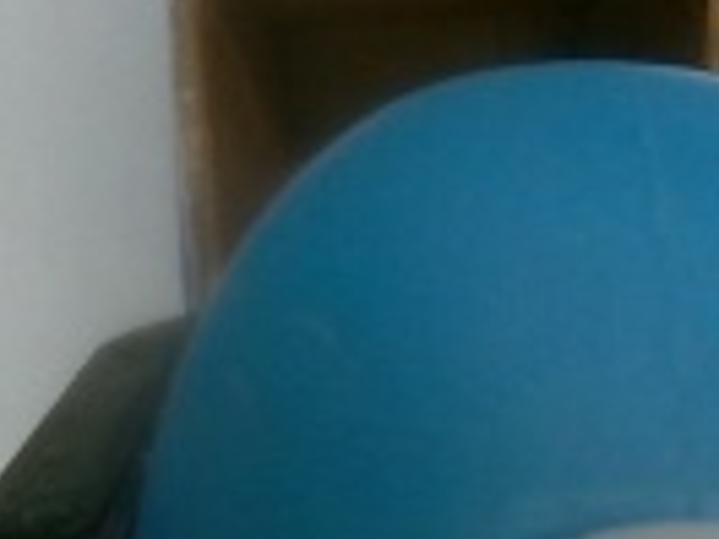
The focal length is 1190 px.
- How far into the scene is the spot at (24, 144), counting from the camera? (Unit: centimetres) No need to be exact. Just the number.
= 40
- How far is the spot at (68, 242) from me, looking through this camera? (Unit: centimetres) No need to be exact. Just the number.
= 40
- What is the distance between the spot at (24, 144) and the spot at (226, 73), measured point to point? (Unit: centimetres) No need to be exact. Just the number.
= 17
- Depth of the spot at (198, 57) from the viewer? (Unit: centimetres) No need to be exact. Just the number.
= 22
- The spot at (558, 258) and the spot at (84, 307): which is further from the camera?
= spot at (84, 307)
